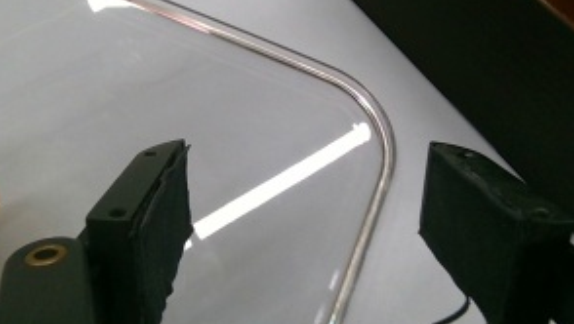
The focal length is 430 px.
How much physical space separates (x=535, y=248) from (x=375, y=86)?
136 mm

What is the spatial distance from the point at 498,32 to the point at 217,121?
0.114m

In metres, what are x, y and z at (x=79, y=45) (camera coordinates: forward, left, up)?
(0.189, 0.096, 0.053)

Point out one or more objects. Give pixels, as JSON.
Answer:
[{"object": "clear lid", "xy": [149, 90]}]

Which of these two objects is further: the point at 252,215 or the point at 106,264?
the point at 252,215

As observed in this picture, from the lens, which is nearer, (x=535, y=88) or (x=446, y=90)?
(x=535, y=88)

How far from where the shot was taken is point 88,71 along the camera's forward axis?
0.603 feet

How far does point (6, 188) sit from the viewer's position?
0.520ft

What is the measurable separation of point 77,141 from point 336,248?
0.113 meters

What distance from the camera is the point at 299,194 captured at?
0.170m

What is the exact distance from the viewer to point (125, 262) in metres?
0.068

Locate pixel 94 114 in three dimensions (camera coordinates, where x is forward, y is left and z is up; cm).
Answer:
(17.5, 8.2, 2.0)

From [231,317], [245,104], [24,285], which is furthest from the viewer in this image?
[245,104]

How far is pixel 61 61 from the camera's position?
185mm

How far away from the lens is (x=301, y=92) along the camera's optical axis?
19.1 cm

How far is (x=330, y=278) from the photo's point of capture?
0.158 meters

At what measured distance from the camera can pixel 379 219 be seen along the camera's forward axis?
17.0cm

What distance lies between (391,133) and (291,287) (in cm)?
7.9
